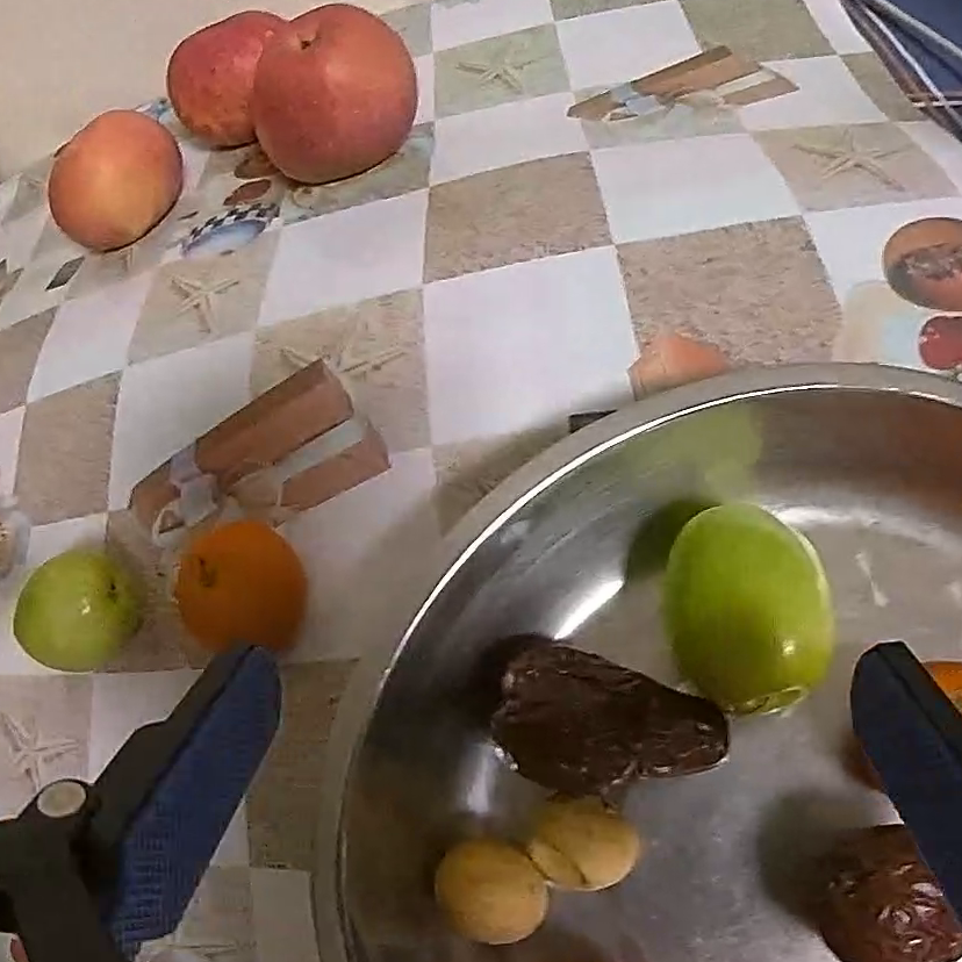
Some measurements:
(1) Would a finger opening of 9 cm be too small for the green fruit at pixel 747,602? Return a boolean.
Solution: false
(2) one word, left or right: which side of the green fruit at pixel 747,602 is the orange at pixel 237,575 on in the picture?
Solution: left
